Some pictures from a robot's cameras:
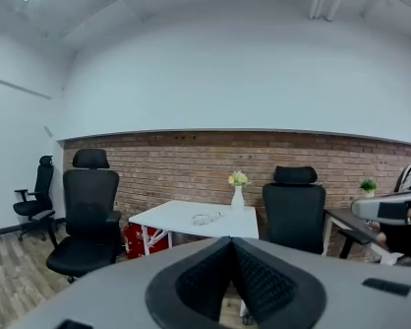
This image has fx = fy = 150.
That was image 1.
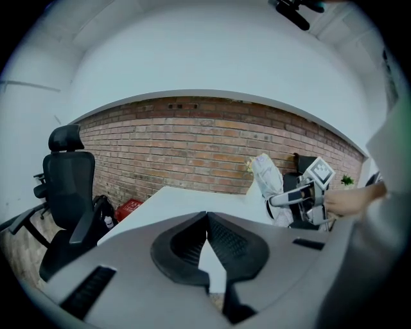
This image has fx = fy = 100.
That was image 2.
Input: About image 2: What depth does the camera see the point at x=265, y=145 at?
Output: About 640 millimeters
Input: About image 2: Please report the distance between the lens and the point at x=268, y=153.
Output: About 647 millimeters
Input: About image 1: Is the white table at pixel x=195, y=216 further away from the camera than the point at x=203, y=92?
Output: No
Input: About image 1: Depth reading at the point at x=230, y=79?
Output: About 1203 millimeters
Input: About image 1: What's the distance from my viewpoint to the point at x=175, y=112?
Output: About 1352 millimeters
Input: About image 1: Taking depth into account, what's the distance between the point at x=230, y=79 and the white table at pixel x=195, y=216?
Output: About 1160 millimeters
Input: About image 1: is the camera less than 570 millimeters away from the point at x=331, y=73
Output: No
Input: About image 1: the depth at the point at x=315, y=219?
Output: About 911 millimeters
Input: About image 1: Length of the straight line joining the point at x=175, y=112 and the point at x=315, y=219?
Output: About 1510 millimeters
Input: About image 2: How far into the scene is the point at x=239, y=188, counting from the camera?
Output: About 708 millimeters
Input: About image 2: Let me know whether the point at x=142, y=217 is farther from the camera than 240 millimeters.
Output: Yes
